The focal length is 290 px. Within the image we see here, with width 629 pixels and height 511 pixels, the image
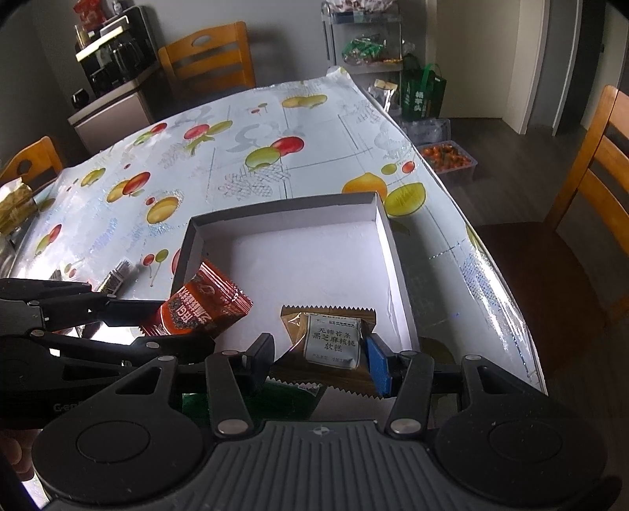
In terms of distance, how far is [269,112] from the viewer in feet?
1.603

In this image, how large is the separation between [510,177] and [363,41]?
1.100m

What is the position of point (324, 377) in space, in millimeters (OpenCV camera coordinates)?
(1, 49, 127)

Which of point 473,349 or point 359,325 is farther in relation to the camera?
point 473,349

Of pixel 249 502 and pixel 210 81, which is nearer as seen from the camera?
pixel 249 502

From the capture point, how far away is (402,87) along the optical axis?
1.221 m

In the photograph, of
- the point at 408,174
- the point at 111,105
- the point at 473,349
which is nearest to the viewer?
the point at 473,349

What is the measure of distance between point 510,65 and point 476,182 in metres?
1.124

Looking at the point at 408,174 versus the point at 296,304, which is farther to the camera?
the point at 408,174

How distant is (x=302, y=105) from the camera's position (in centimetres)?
48.6

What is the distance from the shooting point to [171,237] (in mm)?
331

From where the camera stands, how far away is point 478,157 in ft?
4.907

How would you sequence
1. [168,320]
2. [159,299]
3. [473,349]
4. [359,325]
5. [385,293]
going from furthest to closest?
[159,299]
[385,293]
[473,349]
[168,320]
[359,325]

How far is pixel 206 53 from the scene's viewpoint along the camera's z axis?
40.50 inches

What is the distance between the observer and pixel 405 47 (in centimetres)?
103.5

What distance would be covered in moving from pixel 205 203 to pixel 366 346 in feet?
1.013

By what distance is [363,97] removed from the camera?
431 mm

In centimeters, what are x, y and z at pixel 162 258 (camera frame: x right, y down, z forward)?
(-18.9, -1.4, 31.4)

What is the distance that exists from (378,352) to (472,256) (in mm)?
164

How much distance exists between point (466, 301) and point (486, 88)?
2.149 metres

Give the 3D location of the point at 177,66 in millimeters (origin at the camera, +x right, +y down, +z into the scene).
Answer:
(-677, -955, 1007)

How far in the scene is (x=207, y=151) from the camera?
0.437 metres
